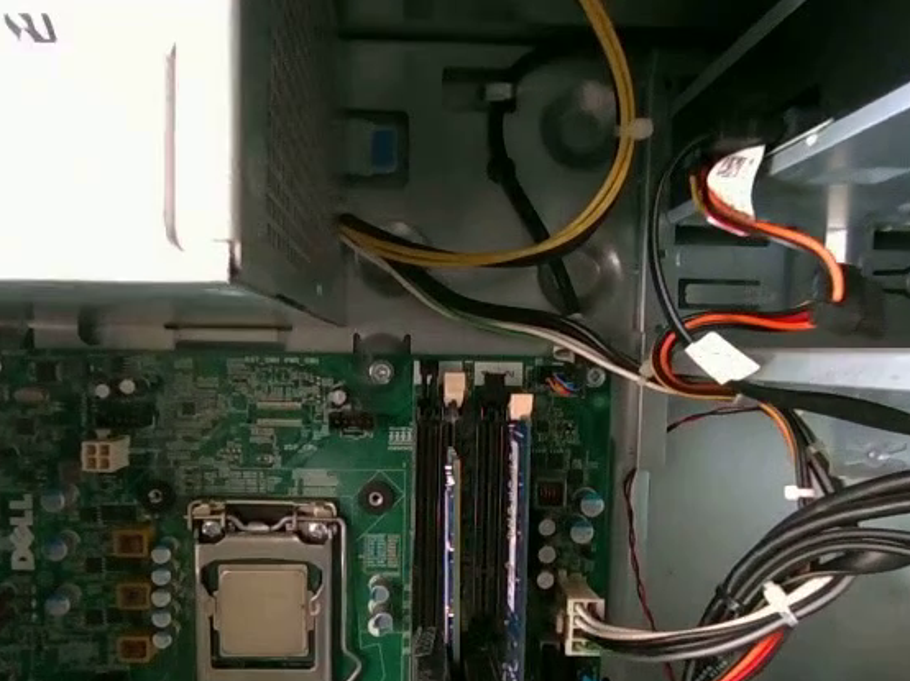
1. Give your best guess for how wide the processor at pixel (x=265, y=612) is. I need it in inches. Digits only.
1.3
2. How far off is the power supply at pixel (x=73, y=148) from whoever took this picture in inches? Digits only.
3.0
